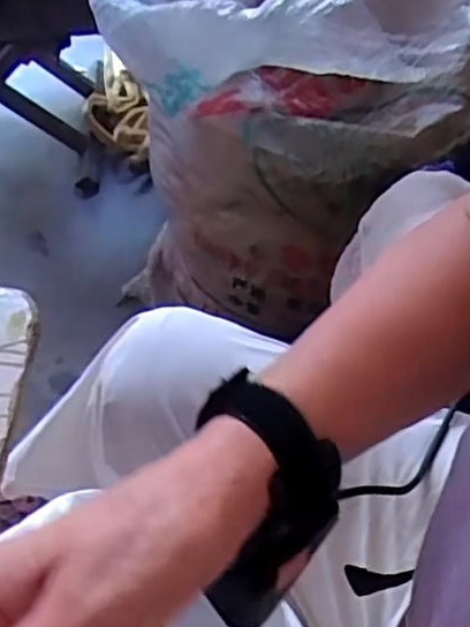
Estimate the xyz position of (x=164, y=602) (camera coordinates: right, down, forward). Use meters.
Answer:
(-0.022, 0.093, 0.228)

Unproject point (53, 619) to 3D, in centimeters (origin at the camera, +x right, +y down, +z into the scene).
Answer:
(-5.3, 8.9, 21.0)

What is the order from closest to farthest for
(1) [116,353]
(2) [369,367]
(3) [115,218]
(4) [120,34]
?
(2) [369,367] < (1) [116,353] < (4) [120,34] < (3) [115,218]

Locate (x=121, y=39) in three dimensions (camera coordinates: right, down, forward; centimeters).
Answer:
(-10.7, -26.0, 68.0)

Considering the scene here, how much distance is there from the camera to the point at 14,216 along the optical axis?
119.3cm

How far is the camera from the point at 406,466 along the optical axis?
43.4 centimetres

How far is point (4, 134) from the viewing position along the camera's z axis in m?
1.246

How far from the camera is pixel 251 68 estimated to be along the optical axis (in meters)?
0.681

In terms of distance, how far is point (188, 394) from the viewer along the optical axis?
1.490 ft

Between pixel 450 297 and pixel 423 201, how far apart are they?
12.80 inches

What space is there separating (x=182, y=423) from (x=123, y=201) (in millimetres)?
824

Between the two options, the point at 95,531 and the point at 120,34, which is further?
the point at 120,34

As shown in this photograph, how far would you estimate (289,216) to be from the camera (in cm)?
81.1

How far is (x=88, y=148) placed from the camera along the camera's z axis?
1.250 m

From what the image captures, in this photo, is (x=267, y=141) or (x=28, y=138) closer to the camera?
(x=267, y=141)

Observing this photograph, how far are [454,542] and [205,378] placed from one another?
233 millimetres

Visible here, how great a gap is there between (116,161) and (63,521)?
1088mm

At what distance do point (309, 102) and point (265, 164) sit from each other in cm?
8.4

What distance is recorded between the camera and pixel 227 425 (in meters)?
0.269

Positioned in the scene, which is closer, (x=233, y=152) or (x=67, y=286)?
(x=233, y=152)

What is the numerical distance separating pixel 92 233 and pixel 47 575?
1.030 metres

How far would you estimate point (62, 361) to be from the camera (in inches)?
40.53

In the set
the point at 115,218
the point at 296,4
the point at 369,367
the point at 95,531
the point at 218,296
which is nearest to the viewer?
the point at 95,531
